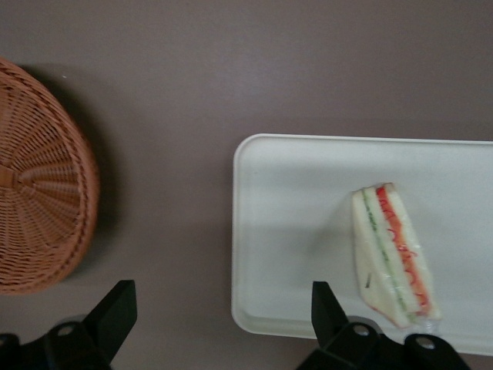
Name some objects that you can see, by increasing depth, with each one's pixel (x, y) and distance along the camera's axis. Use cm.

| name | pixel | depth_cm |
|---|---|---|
| wrapped sandwich | [394, 277] | 28.9 |
| white tray | [292, 220] | 36.8 |
| brown wicker basket | [49, 182] | 37.8 |

